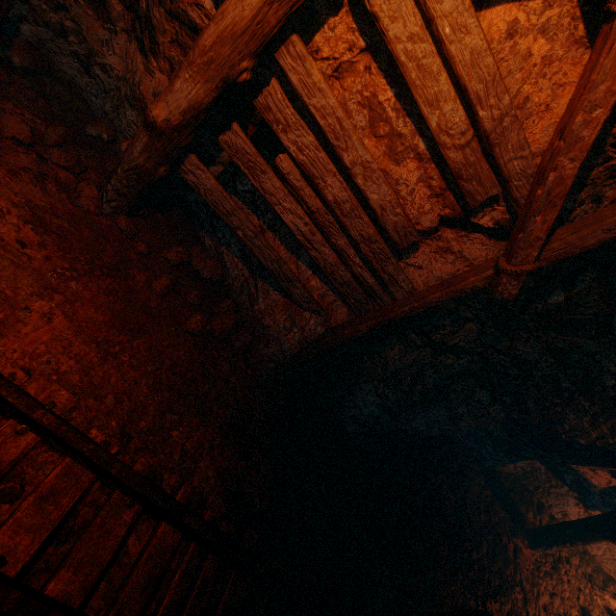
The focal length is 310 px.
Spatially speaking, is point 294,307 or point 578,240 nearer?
point 578,240

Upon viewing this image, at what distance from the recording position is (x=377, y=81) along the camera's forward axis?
8.34 ft

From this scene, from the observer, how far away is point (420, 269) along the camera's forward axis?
323cm

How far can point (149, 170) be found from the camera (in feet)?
9.21

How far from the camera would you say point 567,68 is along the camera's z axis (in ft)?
7.06

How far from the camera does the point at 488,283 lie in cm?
275

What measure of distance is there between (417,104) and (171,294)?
2886 mm

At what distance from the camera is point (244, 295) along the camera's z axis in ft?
13.1

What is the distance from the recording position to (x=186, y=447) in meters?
2.78

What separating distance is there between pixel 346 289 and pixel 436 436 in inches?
150

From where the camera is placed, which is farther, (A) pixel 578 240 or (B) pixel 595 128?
(A) pixel 578 240

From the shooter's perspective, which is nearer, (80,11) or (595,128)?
(595,128)

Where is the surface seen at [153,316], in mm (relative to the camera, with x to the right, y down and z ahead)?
(-1540, 82, 3070)

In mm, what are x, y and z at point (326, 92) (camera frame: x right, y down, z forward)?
(146, -1677, 2400)

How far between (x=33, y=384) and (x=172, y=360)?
1088 mm

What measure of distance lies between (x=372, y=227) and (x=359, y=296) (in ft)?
2.66

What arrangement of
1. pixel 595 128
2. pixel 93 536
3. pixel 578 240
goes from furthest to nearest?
pixel 578 240 > pixel 93 536 > pixel 595 128

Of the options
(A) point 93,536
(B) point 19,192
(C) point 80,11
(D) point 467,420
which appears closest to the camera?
(A) point 93,536

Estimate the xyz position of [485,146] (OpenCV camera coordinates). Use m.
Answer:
(1.39, -1.26, 2.41)

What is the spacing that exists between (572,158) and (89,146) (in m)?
4.38

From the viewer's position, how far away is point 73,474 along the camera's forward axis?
2.04m

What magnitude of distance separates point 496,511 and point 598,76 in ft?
19.8

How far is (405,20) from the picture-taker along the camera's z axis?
2.07 m
